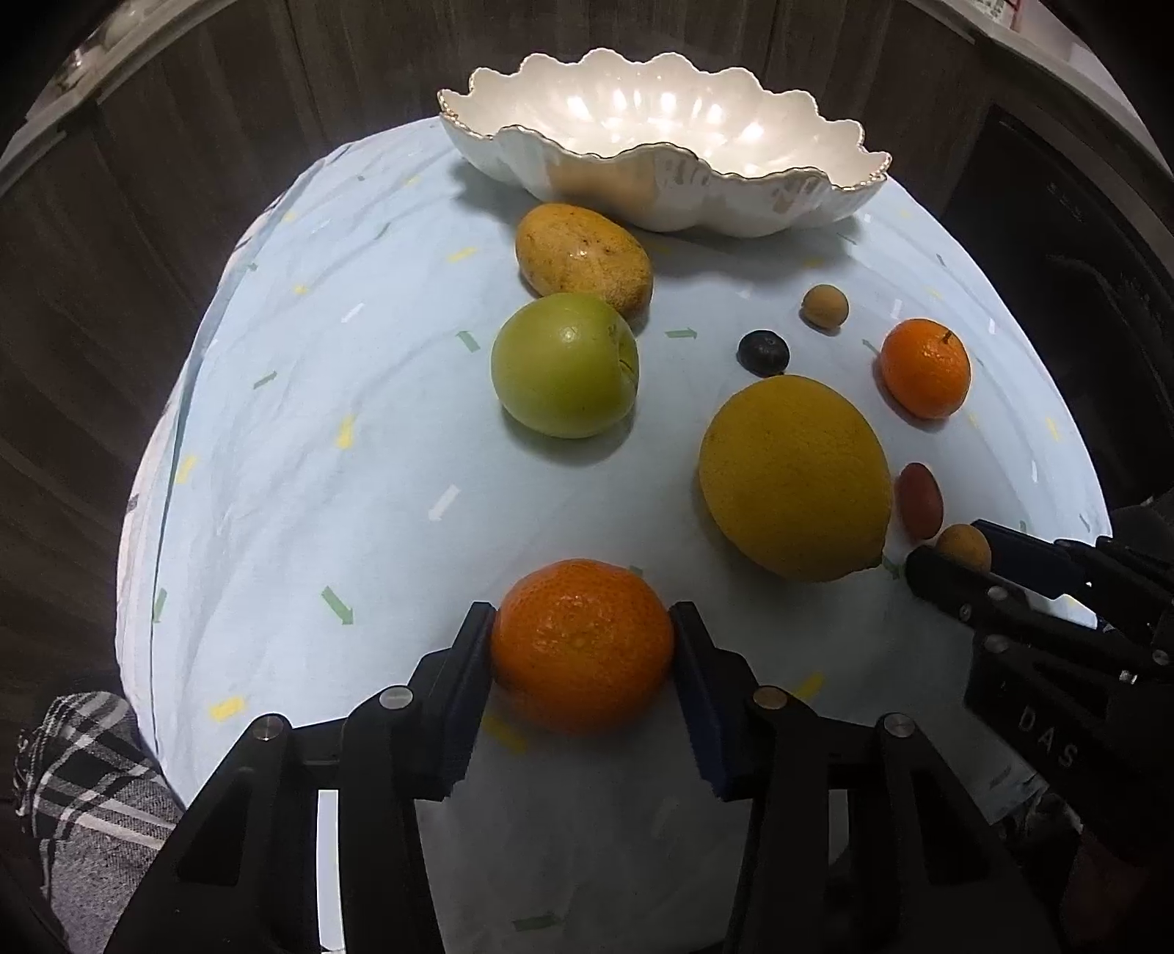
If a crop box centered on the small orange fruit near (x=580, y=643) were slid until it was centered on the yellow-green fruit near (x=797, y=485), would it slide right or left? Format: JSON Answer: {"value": "right"}
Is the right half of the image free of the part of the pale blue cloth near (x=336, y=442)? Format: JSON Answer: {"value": "yes"}
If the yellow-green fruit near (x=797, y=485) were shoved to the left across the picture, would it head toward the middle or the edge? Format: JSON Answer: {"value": "the middle"}
